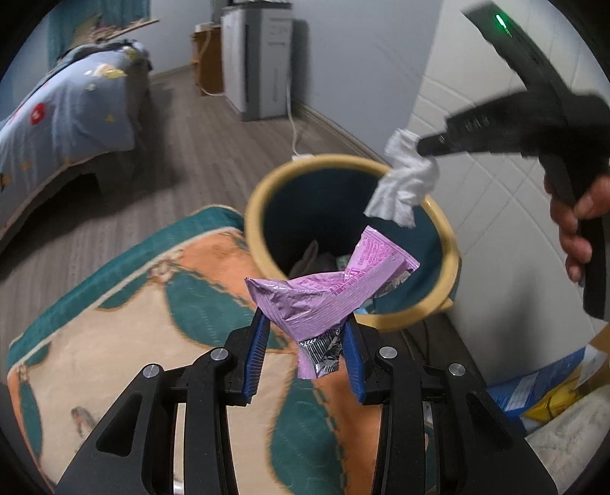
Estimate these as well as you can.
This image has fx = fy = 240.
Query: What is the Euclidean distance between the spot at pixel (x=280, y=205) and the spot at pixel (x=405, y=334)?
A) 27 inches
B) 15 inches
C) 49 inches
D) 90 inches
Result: B
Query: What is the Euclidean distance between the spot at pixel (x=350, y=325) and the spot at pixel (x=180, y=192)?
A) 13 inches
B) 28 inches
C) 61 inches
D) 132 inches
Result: B
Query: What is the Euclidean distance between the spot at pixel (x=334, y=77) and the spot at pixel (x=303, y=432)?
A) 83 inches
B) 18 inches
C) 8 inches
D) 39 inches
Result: D
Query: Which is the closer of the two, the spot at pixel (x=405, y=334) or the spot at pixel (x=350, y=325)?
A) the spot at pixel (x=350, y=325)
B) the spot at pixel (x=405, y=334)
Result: A
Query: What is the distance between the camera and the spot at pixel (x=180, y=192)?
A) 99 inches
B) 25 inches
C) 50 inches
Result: B
